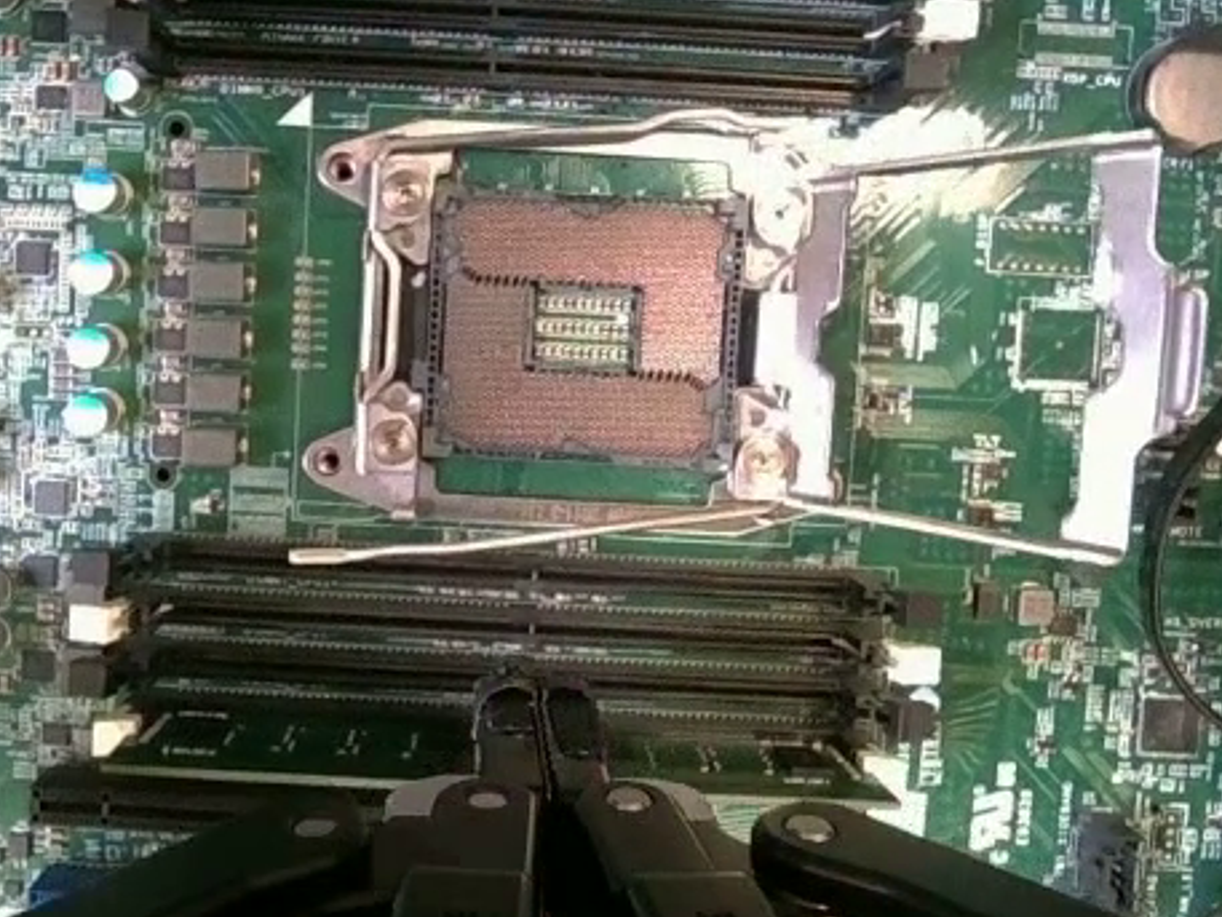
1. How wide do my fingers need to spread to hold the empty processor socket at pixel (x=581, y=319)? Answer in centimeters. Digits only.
5.6
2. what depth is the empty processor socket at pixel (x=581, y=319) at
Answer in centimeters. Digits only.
20.0
